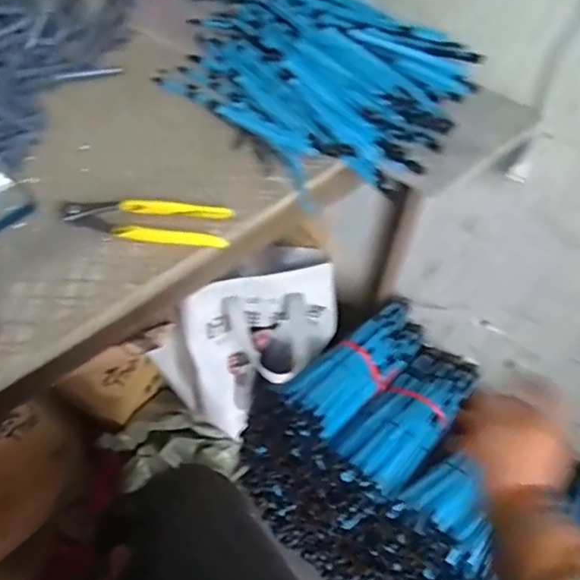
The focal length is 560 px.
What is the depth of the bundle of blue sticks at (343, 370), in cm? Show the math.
Edges: (296, 408), (408, 304)
Actual size across the view ≈ 24.7 cm
Size in pixels = √((408 - 296)² + (408 - 304)²) = 153 px
Depth = focal length × actual size / size in pixels = 560 × 24.7 / 153 = 90.4 cm
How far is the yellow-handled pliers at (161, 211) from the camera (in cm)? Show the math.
Edges: (62, 204), (233, 218)
Actual size across the view ≈ 17.0 cm
Size in pixels = √((233 - 62)² + (218 - 204)²) = 172 px
Depth = focal length × actual size / size in pixels = 560 × 17.0 / 172 = 55.3 cm
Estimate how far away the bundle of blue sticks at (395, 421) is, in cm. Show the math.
Edges: (468, 362), (358, 474)
Actual size across the view ≈ 24.3 cm
Size in pixels = √((468 - 358)² + (474 - 362)²) = 157 px
Depth = focal length × actual size / size in pixels = 560 × 24.3 / 157 = 86.7 cm
